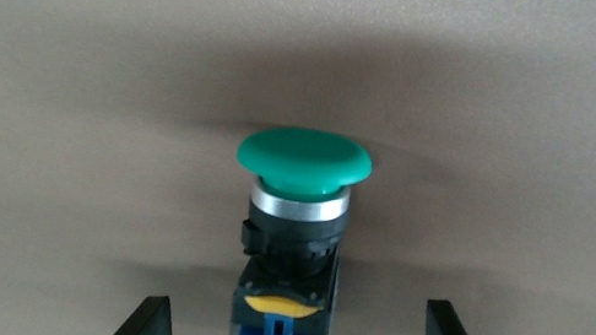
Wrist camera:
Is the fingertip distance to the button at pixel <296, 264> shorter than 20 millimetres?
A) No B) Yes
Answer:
A
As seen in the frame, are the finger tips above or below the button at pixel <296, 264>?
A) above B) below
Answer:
B
